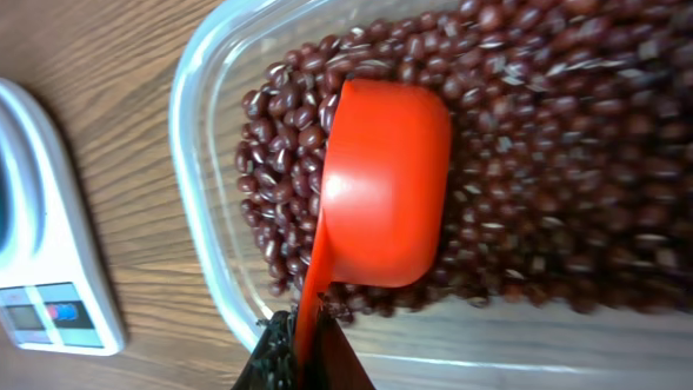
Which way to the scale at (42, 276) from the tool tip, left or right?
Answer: Left.
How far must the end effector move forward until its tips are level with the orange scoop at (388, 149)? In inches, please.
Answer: Approx. 0.8 inches.
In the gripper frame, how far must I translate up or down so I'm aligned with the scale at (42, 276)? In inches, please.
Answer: 4.1 inches down.
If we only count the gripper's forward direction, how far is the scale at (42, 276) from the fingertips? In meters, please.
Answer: Approx. 0.160 meters.
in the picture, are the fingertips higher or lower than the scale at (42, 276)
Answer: Lower.
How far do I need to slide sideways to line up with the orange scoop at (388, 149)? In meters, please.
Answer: 0.019 meters right.
